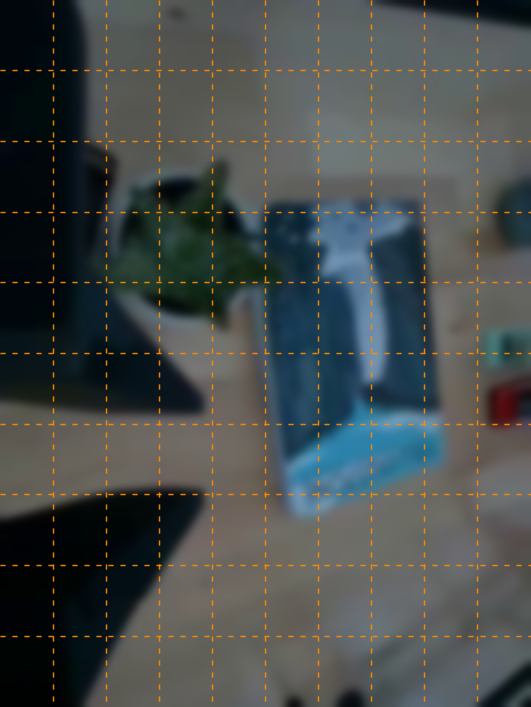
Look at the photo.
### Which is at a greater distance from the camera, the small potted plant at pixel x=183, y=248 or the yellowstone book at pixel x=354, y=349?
I'd go with the yellowstone book.

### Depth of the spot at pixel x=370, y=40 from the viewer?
14.6 inches from the camera.

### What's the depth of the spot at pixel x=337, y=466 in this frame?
Its depth is about 14.3 inches.

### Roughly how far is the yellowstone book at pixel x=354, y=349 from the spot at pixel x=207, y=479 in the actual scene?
Roughly 5.8 inches.

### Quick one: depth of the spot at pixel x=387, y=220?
Approximately 14.9 inches.

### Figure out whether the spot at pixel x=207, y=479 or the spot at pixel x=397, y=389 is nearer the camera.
The spot at pixel x=207, y=479.

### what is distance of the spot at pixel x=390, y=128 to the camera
I'd say 14.9 inches.

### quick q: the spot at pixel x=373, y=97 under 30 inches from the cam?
Yes

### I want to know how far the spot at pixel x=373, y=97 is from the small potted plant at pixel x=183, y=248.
roughly 9.2 inches

